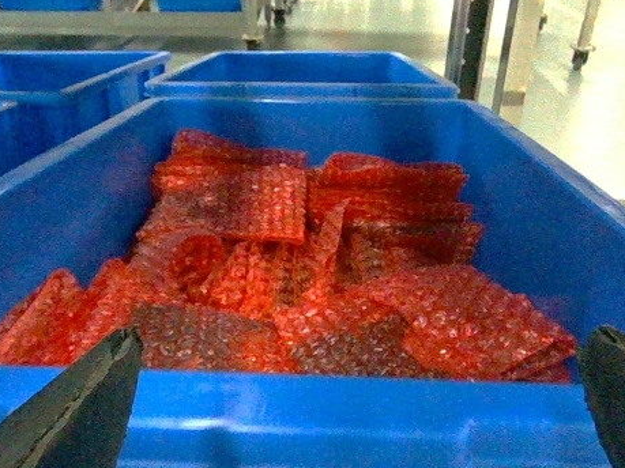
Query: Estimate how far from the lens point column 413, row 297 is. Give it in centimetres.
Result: 32.0 cm
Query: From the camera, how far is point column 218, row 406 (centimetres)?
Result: 14.8 cm
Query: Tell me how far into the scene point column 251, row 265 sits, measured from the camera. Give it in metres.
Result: 0.397 m
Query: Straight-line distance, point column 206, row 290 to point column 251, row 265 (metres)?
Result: 0.052 m
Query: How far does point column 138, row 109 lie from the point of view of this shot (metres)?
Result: 0.521 m
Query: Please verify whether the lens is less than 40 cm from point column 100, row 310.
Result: yes
